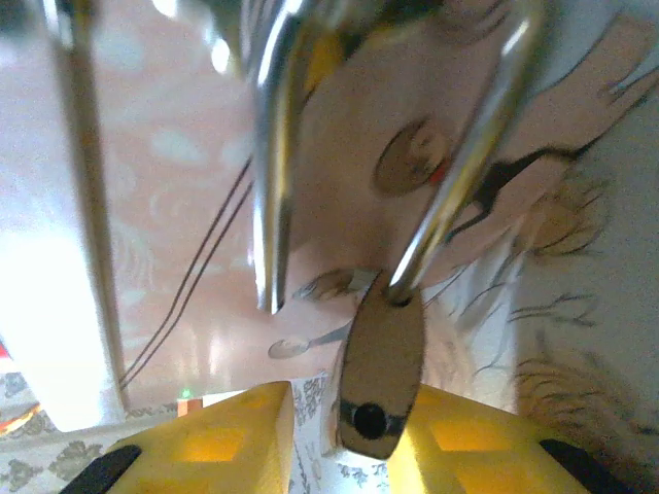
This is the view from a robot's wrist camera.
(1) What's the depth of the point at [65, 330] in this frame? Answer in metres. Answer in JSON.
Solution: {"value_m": 0.062}
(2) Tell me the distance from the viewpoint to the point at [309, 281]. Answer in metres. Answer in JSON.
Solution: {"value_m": 0.072}
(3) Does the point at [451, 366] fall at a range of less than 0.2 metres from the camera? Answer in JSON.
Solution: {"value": true}
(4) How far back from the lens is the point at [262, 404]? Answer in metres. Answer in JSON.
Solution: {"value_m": 0.078}
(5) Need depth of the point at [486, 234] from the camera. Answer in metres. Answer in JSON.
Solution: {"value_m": 0.078}
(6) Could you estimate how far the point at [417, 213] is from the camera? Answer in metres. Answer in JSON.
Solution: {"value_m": 0.064}
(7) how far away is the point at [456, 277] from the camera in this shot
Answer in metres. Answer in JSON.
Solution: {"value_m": 0.092}
